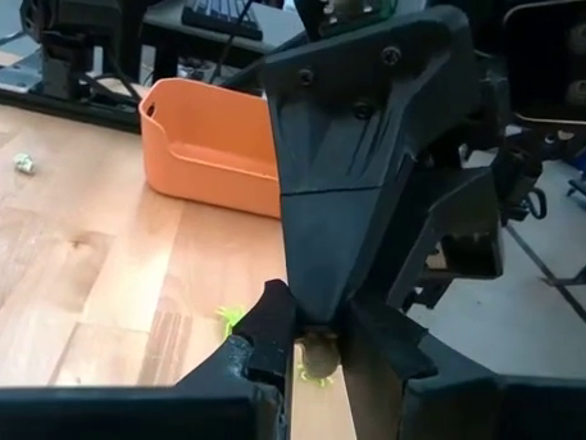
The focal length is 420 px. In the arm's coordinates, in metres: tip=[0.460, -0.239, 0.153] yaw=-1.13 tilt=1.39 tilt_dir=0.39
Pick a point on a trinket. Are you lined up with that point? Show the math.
Trinket: pixel (318, 349)
Spot straight below the gripper: (307, 306)
Offset right in the picture ≈ 0.002 m
Offset up in the picture ≈ -0.014 m
Picture right, in the arm's axes = (cos(yaw), sin(yaw)) = (cos(-1.13), sin(-1.13)) = (0.427, -0.904)
Picture up, in the arm's axes = (-sin(yaw), cos(yaw)) = (0.904, 0.427)
Move = offset right * picture right + offset up * picture up = 0.002 * (0.427, -0.904) + (-0.014) * (0.904, 0.427) = (-0.012, -0.008) m
Goal = tip + move = (0.460, -0.239) + (-0.012, -0.008) = (0.448, -0.247) m
Distance to move = sqrt((-0.012)^2 + (-0.008)^2) = 0.014 m
Lined up (within 0.02 m)? 0.014 < 0.02, so yes
